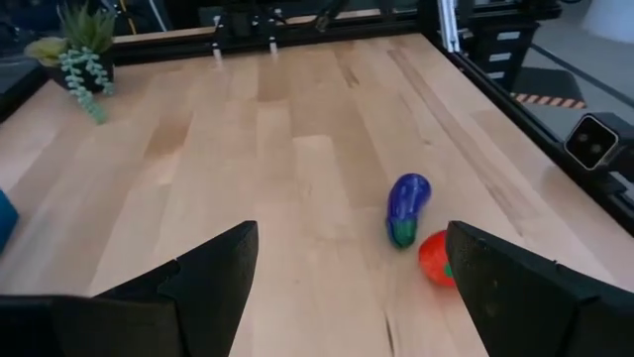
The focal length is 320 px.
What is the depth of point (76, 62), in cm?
47.8
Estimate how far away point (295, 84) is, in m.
0.512
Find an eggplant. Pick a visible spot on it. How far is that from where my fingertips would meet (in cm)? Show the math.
Where the fingertips would meet: pixel (349, 237), depth ≈ 11.0 cm
Eggplant: pixel (410, 193), depth ≈ 28.7 cm
Ahead = object depth − fingertip depth = 28.7 − 11.0 = 17.7 cm
Right of the fingertips ≈ 7.1 cm
Down from the fingertips ≈ -0.8 cm
Total distance = √(ahead² + right² + down²) = √(17.7² + 7.1² + (-0.8)²) = 19.1 cm
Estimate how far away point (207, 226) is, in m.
0.310
